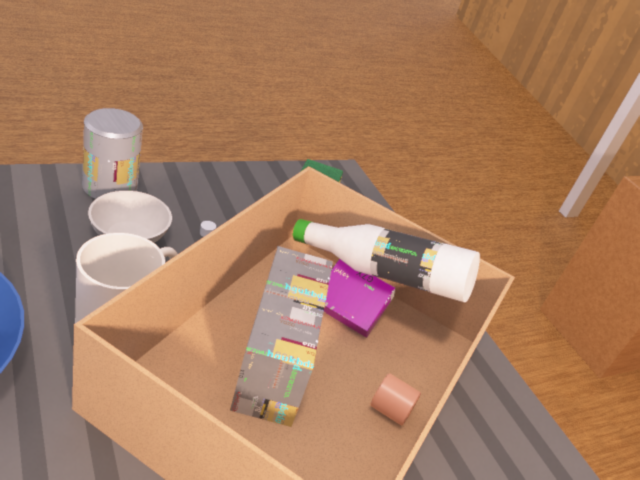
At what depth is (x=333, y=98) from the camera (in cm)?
357.3

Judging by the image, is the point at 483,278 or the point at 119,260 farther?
the point at 483,278

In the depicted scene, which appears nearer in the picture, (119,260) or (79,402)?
(79,402)

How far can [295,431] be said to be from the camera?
0.666m

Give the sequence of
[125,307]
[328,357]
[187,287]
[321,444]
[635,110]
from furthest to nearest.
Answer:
[635,110] > [328,357] > [187,287] > [321,444] > [125,307]

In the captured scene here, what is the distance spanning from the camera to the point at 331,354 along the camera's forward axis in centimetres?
76.3

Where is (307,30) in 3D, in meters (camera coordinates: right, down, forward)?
(-0.084, -1.408, 4.309)

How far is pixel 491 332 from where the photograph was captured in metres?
2.342

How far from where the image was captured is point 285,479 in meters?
0.497

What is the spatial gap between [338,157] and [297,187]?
225.0 cm

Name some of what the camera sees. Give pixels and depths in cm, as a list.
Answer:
- can (111, 152): 83.2 cm
- bowl (130, 215): 86.1 cm

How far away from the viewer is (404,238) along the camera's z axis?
760 millimetres

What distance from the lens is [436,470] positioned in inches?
26.58

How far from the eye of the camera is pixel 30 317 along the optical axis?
0.700 metres

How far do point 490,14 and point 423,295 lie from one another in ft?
15.291

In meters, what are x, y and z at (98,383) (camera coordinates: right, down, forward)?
(-0.200, 0.129, 0.578)

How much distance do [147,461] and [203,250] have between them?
22.0cm

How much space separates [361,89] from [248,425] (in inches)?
130.08
